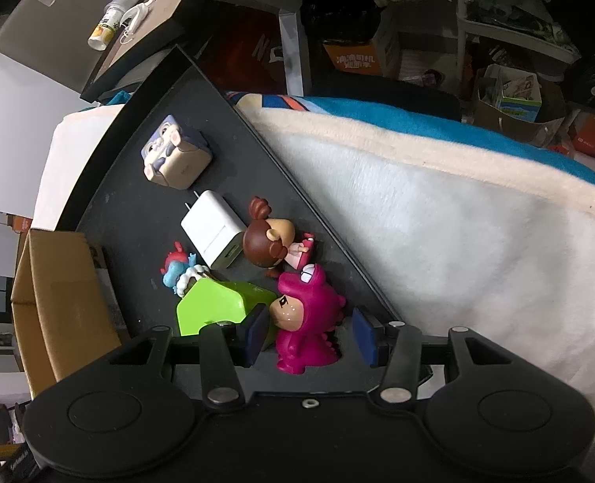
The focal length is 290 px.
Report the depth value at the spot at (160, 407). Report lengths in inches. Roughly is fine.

2

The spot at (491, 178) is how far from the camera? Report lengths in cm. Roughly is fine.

13

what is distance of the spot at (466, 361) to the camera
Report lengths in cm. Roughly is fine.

6

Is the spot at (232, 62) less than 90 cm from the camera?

yes

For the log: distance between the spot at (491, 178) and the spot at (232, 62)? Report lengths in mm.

509

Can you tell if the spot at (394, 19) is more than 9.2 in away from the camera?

yes

